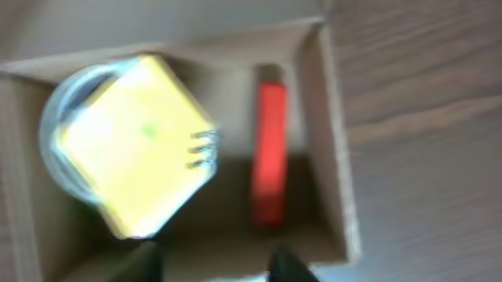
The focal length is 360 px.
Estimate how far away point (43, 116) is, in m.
0.236
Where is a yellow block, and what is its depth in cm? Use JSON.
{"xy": [139, 140], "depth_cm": 21.2}
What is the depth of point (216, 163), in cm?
29.9
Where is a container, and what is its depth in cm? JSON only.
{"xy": [332, 145], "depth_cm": 21.4}
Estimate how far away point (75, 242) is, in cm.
25.7
